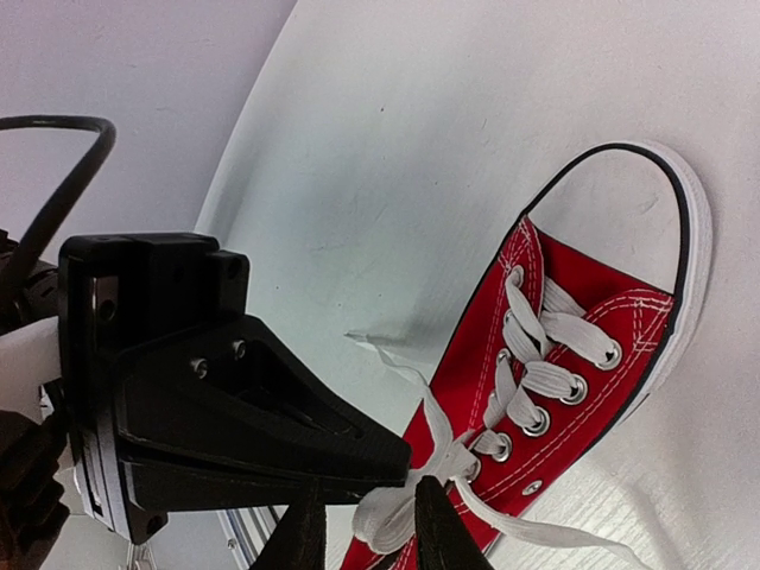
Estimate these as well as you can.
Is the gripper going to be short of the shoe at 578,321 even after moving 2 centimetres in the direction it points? yes
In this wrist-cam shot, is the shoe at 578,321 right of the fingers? yes
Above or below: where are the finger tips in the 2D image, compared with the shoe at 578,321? below
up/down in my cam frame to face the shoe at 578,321 up
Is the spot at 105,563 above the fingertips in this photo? no
